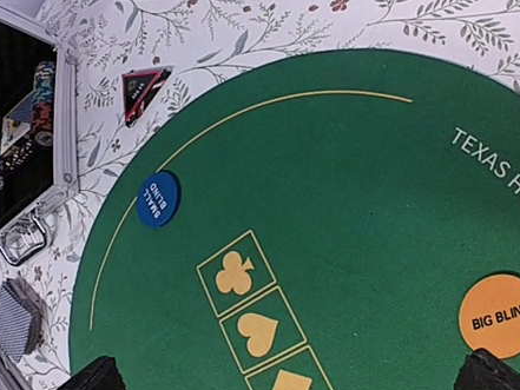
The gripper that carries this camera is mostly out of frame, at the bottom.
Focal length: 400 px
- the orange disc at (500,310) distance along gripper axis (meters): 0.082
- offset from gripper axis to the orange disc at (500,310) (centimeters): 11.9 to the right; 6.5 down
